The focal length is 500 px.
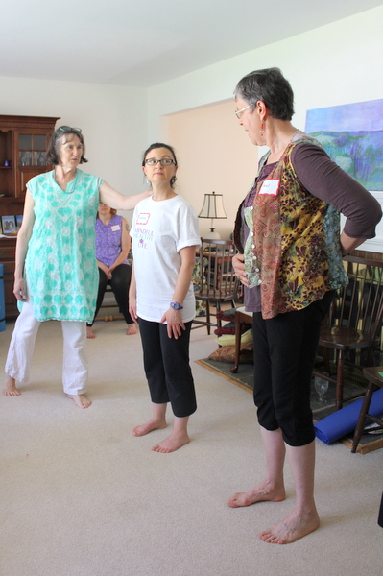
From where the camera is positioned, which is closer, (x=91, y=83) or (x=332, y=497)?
(x=332, y=497)

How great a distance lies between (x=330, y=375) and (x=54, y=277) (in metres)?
1.96

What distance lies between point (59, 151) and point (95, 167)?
319 cm

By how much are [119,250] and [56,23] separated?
81.3 inches

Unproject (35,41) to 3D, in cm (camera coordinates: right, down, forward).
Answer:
(-123, -194, 396)

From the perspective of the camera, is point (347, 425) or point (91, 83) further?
point (91, 83)

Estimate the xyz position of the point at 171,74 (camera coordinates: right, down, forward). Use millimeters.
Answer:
(-208, -2200, 5172)

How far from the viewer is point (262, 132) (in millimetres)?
1623

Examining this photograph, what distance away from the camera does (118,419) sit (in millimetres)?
2850

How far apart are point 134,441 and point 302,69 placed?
2854mm

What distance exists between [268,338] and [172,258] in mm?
756

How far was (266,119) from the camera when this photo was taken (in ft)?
5.22

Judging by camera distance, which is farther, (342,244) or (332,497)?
(332,497)

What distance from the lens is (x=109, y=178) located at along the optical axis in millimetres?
5969

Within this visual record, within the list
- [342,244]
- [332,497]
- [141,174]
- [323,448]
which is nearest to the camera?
[342,244]

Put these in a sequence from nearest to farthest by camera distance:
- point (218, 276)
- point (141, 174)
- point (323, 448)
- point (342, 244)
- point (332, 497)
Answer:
point (342, 244)
point (332, 497)
point (323, 448)
point (218, 276)
point (141, 174)

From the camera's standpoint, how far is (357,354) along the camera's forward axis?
359 centimetres

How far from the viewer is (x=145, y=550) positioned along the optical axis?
179cm

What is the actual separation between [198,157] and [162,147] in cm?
431

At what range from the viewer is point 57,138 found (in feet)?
9.09

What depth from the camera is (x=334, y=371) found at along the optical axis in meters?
3.60

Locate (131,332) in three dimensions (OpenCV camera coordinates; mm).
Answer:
(-564, 416, 4684)

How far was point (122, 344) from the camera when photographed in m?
4.37
